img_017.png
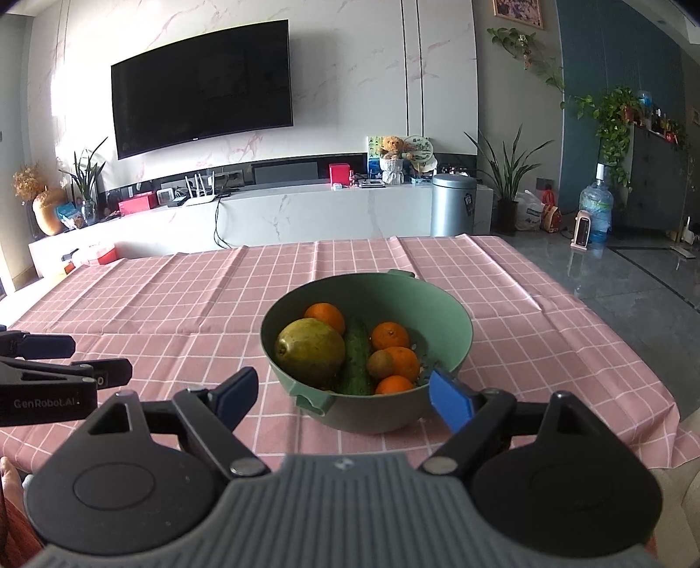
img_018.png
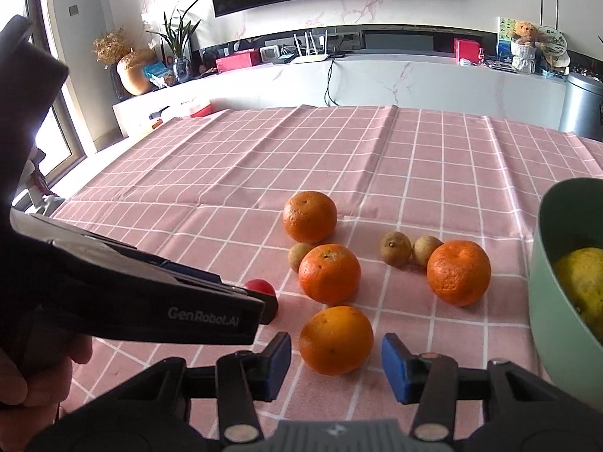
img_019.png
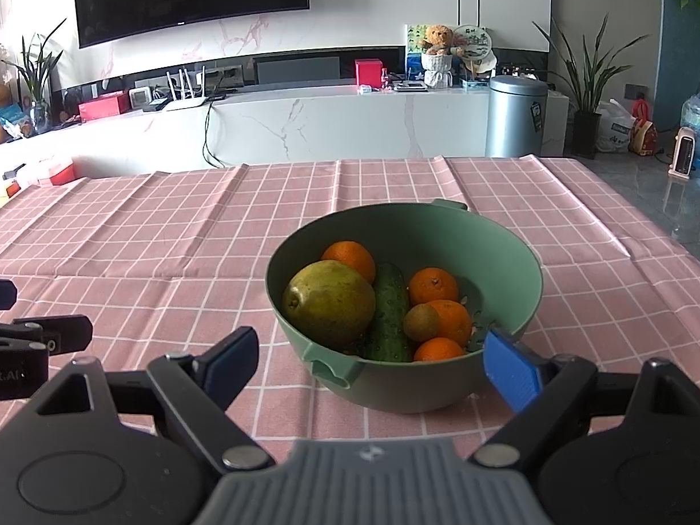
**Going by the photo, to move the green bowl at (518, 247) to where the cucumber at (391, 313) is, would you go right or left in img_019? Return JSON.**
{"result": "left"}

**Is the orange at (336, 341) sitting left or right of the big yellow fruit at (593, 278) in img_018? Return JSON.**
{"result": "left"}

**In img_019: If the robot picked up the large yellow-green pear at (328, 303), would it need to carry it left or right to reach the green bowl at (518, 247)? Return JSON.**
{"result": "right"}

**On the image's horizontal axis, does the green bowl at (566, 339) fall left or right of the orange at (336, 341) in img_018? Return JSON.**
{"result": "right"}

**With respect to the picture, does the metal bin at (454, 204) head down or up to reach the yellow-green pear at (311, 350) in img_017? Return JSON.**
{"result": "down"}

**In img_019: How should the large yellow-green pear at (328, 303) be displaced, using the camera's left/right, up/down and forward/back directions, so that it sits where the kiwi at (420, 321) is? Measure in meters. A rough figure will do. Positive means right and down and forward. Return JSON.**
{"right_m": 0.06, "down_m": 0.02, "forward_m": 0.02}

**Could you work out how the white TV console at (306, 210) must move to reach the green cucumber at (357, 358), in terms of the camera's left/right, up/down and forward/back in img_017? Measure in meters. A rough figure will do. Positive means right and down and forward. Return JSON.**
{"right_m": 0.23, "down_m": 0.53, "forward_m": -1.47}

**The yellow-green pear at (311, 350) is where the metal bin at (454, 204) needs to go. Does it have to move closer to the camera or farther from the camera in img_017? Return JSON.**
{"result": "closer"}

